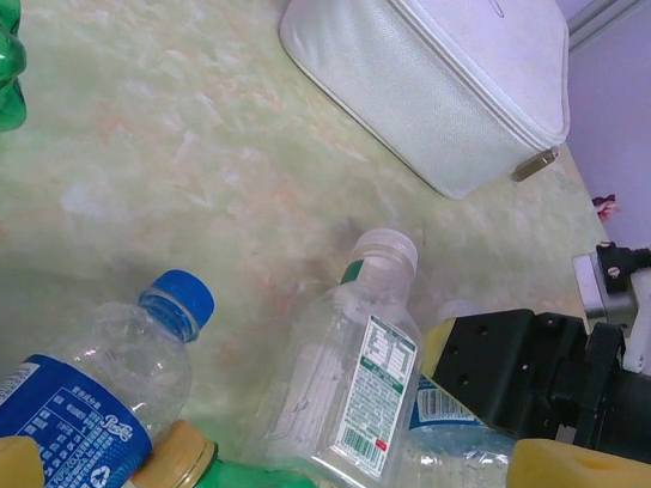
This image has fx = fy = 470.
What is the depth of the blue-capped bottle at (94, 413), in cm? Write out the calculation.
Physical size: about 5.0 cm
Edges: (40, 356), (142, 462)
Size in pixels = sqrt((142 - 40)^2 + (462 - 356)^2) = 147 px
Depth = focal length * physical size / size in pixels = 470 * 5.0 / 147 = 16.0 cm
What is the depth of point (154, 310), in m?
0.198
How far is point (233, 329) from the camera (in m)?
0.254
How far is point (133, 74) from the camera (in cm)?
28.0
